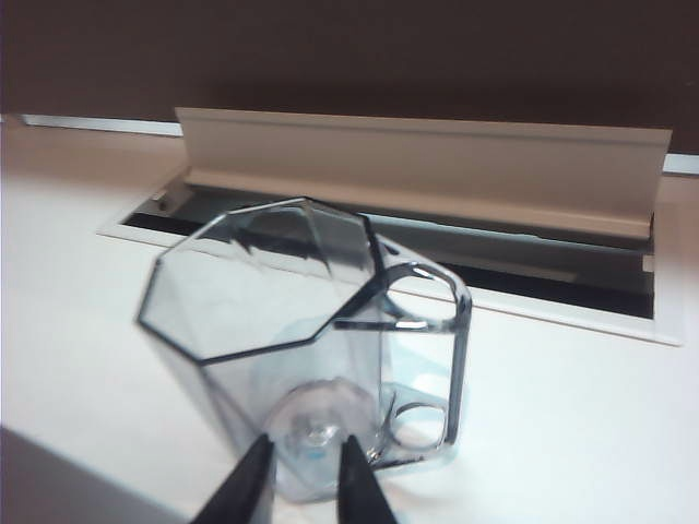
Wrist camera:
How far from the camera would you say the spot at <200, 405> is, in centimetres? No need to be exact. about 25 centimetres
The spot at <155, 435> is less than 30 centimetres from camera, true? yes
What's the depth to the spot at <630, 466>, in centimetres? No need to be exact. about 19 centimetres
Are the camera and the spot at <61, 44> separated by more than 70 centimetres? no
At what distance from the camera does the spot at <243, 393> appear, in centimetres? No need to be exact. about 15 centimetres
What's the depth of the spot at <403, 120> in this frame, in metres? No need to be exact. about 0.34 metres
